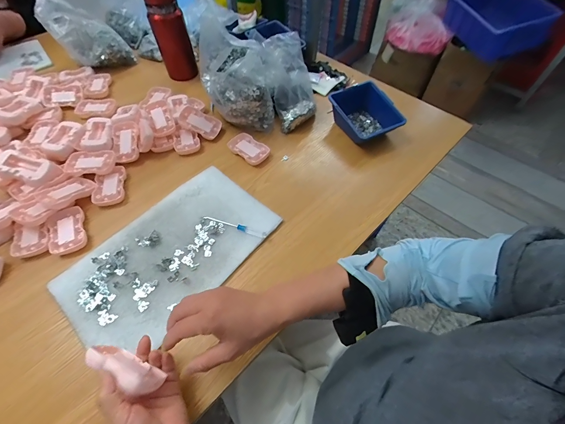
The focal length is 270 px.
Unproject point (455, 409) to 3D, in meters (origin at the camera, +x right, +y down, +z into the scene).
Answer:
(0.133, 0.152, 0.204)

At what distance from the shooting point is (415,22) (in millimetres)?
1310

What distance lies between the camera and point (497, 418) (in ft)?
0.587

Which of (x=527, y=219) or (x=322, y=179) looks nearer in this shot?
(x=322, y=179)

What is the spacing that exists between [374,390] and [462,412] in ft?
0.540

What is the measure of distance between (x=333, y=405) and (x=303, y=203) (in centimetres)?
31.4

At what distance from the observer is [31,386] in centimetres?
35.6

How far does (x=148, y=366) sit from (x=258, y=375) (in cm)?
21.6

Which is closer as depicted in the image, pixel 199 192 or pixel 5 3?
pixel 199 192

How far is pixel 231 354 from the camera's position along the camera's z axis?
11.31 inches

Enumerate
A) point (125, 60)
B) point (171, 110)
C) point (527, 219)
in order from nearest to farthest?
point (171, 110)
point (125, 60)
point (527, 219)

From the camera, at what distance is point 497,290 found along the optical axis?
9.01 inches

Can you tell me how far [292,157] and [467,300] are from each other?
1.336 feet

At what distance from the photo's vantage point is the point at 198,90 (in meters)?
0.699

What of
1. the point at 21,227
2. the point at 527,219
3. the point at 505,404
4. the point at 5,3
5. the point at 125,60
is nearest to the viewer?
the point at 505,404

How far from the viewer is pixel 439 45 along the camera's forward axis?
1312 millimetres

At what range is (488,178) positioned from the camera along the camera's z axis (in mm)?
1330

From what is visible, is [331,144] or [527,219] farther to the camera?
[527,219]

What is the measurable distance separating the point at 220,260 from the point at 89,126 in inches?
16.11

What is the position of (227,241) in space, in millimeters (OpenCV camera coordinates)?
(-95, 50, 455)

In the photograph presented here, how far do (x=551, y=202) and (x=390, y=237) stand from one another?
77.8 cm

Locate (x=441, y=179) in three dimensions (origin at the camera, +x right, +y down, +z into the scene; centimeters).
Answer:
(79.4, -16.2, 132.3)

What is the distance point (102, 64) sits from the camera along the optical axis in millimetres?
727
